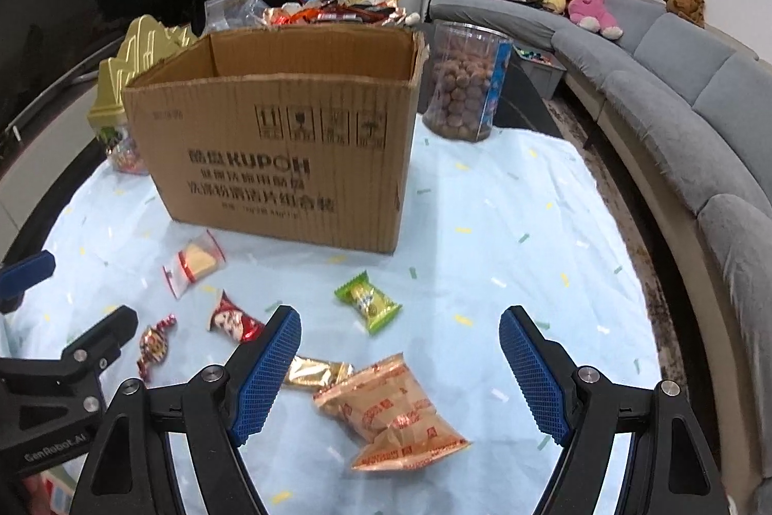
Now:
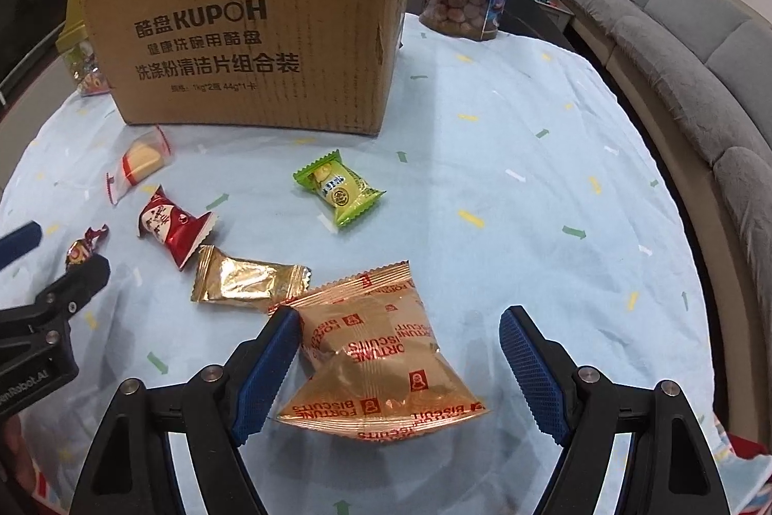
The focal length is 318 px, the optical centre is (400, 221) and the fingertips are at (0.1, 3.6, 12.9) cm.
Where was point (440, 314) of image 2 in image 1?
[439, 391]
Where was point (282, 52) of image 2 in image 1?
[322, 197]
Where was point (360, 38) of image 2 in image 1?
[383, 195]
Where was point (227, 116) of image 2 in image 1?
[272, 232]
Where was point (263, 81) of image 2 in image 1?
[305, 214]
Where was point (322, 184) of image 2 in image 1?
[357, 300]
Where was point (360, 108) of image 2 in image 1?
[381, 239]
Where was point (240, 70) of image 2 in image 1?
[286, 204]
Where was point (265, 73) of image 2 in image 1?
[307, 209]
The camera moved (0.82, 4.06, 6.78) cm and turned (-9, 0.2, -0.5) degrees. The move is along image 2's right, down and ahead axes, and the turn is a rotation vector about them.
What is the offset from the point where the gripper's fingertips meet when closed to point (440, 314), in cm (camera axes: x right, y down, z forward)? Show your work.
Same point in image 1: (439, 391)
Lens distortion: too large to triangulate
Depth by eye ≈ 13.9 cm
Right of the camera = (x - centre x) × depth / focal length = (440 - 400) × 13.9 / 318 = 1.7 cm
Down from the camera = (y - centre y) × depth / focal length = (314 - 221) × 13.9 / 318 = 4.1 cm
From the fingertips = (right, down, depth) - fingertips = (1.7, 4.1, 13.9) - (0.1, 3.6, 12.9) = (1.6, 0.5, 1.0) cm
Between the fingers? maybe
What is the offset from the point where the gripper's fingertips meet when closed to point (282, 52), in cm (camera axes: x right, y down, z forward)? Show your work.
Same point in image 1: (322, 197)
Lens distortion: too large to triangulate
Depth by eye ≈ 14.7 cm
Right of the camera ≈ -6.4 cm
Down from the camera ≈ -9.2 cm
From the fingertips = (right, down, depth) - fingertips = (-6.4, -9.2, 14.7) - (0.1, 3.6, 12.9) = (-6.5, -12.8, 1.8) cm
Between the fingers? no
